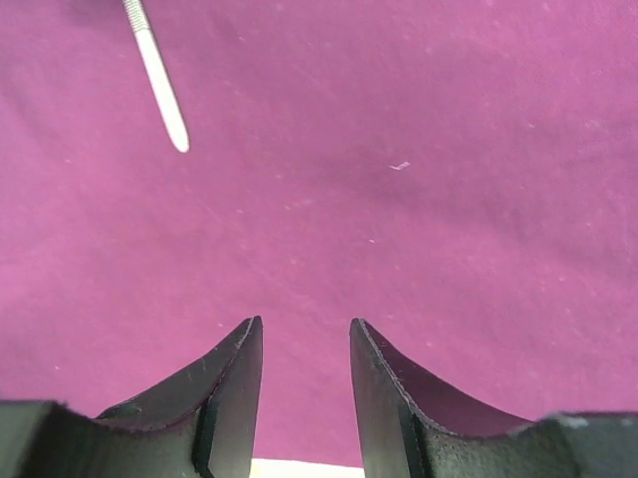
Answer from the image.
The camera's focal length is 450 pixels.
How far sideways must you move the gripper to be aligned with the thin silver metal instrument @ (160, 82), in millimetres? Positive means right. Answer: -82
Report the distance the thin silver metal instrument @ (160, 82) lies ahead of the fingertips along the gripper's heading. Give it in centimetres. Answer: 16.0
